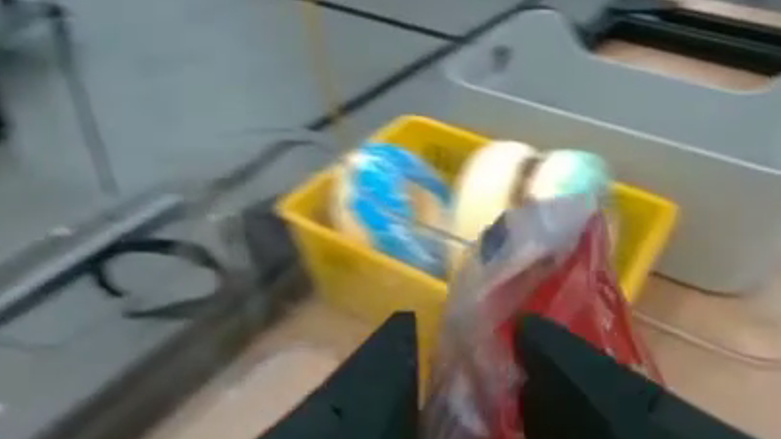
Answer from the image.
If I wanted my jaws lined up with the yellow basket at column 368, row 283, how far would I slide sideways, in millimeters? 27 mm left
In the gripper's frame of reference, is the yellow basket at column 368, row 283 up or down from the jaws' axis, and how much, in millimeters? 67 mm down
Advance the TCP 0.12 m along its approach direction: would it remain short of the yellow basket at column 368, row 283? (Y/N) Y
